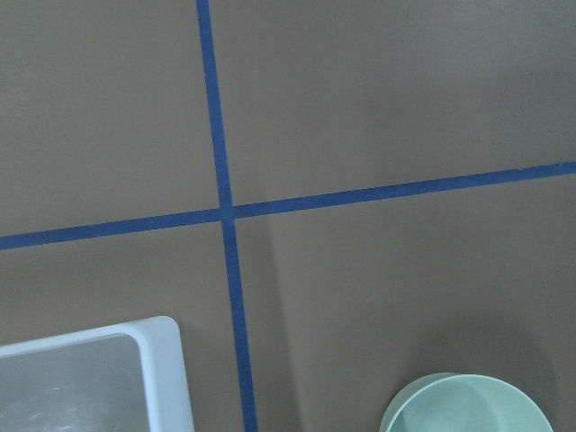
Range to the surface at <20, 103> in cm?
32.4 cm

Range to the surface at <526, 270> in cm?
32.5 cm

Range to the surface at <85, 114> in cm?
32.5 cm

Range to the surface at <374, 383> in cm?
31.3 cm

